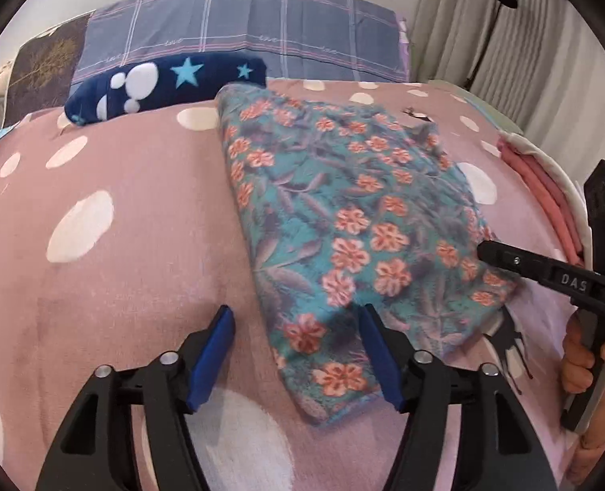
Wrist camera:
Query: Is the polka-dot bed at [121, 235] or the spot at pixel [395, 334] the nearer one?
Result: the spot at pixel [395, 334]
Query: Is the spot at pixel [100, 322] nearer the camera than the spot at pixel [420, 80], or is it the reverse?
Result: the spot at pixel [100, 322]
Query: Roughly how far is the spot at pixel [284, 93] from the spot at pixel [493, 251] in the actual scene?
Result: 0.635 m
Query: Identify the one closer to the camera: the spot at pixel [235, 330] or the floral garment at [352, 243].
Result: the spot at pixel [235, 330]
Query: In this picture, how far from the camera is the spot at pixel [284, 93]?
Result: 0.577 m
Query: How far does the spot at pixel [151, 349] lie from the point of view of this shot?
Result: 0.087 m
